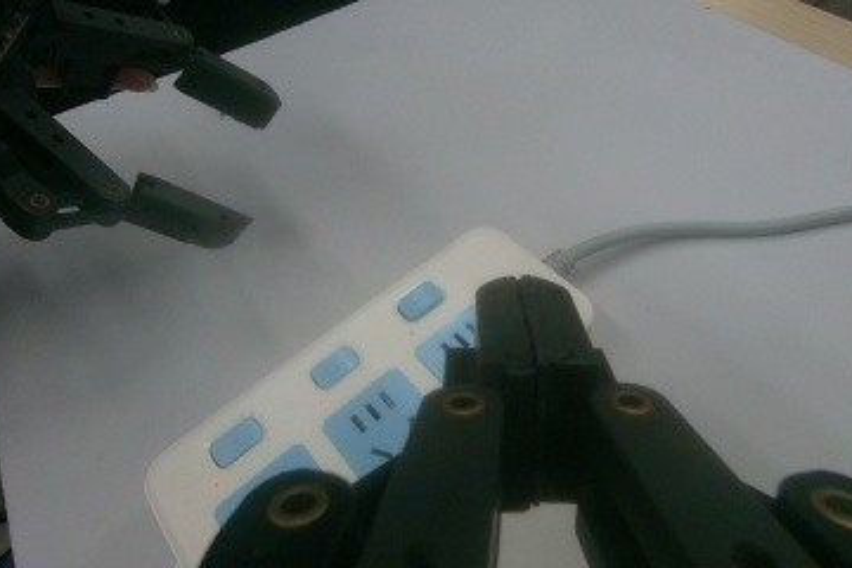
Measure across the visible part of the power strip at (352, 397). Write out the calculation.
Actual span: about 16.5 cm
Edges: (163, 527), (546, 265)
Span in the image = sqrt((546 - 163)^2 + (527 - 265)^2) = 464 px
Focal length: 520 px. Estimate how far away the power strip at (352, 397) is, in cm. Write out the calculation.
Depth = focal length * actual span / span in the image = 520 * 16.5 / 464 = 18.5 cm
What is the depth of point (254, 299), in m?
0.252
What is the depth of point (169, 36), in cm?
21.9
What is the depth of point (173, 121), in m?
0.338
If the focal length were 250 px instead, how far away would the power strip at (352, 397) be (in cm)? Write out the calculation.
Depth = focal length * actual span / span in the image = 250 * 16.5 / 464 = 8.9 cm
